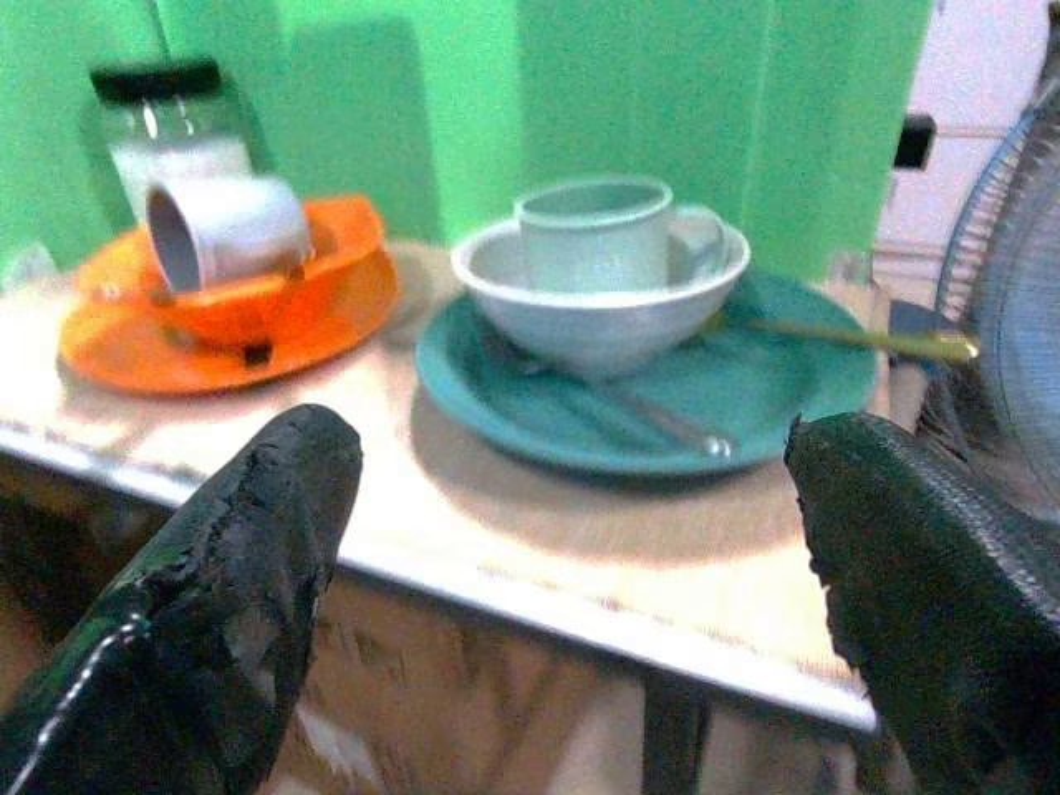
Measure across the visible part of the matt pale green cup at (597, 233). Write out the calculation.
Real size ≈ 10.4 cm
Opposite edges: (521, 237), (721, 229)
Size in pixels = √((721 − 521)² + (237 − 229)²) = 200 px
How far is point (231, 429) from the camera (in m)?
0.32
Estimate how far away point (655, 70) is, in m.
0.41
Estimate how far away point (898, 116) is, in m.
0.37
